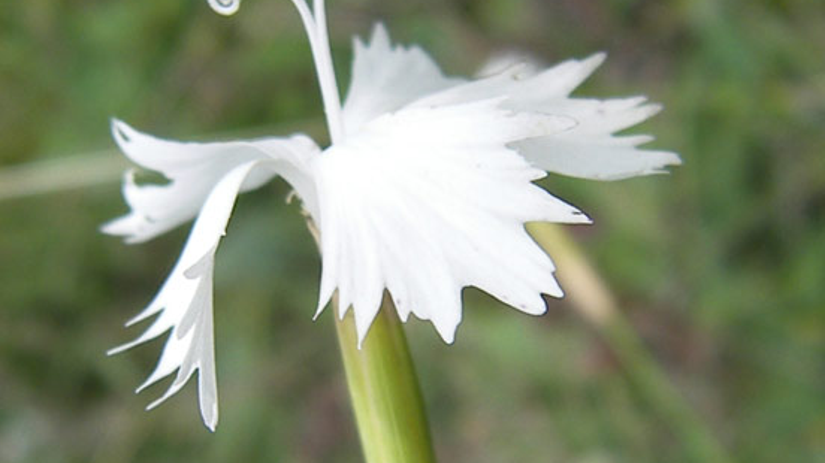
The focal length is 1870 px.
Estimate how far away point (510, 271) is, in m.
0.093
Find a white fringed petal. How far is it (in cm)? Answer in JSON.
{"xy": [432, 215], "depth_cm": 9.5}
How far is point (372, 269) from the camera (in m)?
0.095
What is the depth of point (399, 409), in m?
0.100
